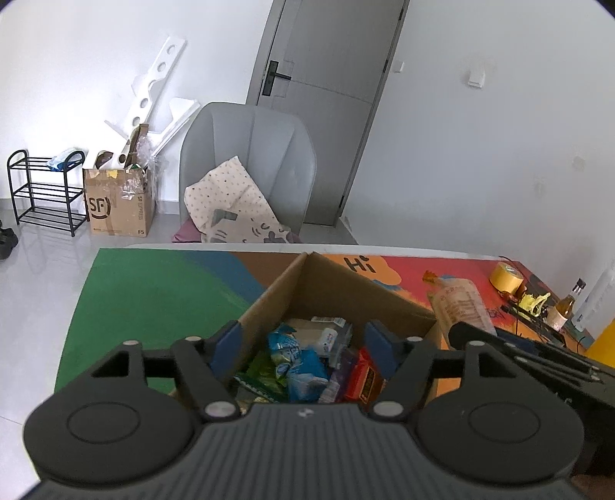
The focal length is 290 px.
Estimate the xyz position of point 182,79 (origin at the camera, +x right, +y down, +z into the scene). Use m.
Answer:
(-0.729, -1.056, 1.349)

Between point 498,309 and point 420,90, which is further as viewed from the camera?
point 420,90

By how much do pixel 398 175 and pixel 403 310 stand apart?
1517 mm

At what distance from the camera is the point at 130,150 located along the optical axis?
1286 millimetres

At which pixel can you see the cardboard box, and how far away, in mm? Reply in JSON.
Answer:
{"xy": [338, 292], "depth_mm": 295}

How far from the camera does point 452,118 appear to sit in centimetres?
117.2

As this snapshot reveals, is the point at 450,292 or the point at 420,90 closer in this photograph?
the point at 450,292

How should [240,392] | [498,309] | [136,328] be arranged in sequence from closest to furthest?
1. [240,392]
2. [136,328]
3. [498,309]

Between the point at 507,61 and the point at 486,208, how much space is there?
0.710 metres

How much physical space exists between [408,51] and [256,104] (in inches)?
41.93

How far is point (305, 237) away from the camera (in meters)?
2.022

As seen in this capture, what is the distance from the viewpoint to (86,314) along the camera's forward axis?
0.260 metres

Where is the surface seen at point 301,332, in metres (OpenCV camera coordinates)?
(-0.003, 0.075, 0.279)

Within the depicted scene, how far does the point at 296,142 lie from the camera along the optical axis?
0.964 m

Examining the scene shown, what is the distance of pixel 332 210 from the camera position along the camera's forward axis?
88.10 inches

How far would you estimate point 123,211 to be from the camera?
1.401 metres

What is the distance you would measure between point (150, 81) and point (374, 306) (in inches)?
66.61

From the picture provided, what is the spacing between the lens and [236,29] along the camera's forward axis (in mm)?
1259
